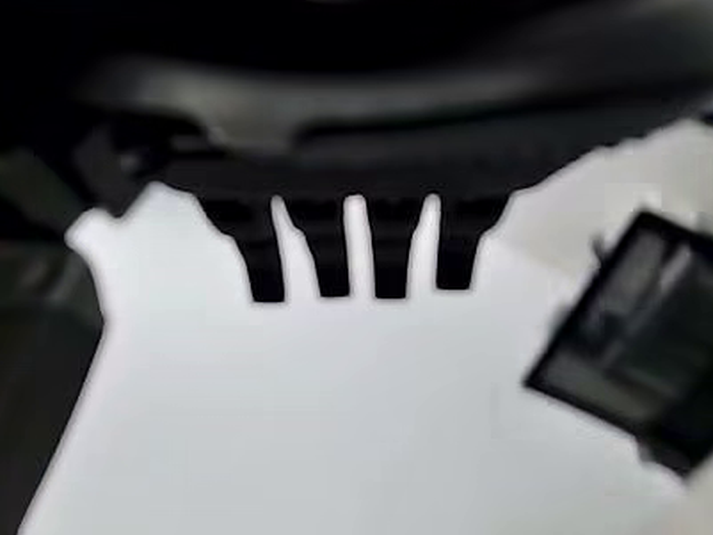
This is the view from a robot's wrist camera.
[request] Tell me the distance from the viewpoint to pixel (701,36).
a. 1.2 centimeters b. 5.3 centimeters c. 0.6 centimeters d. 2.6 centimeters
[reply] b
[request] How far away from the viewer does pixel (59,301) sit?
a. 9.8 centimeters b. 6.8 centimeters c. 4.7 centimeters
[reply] b
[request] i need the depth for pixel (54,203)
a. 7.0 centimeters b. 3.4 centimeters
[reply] a
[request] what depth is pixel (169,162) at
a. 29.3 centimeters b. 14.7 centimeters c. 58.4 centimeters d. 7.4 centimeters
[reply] d
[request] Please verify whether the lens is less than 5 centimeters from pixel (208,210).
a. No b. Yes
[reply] a
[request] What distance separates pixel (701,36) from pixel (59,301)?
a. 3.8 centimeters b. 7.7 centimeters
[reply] b
